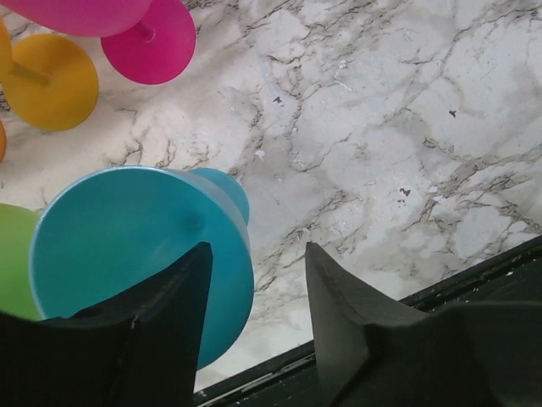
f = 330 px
The marble seen at [375, 126] — left of the gripper or not? Answer yes or no. no
Work out how far the marble seen at [375, 126] is from the camera's viewpoint. [meters] 0.286 m
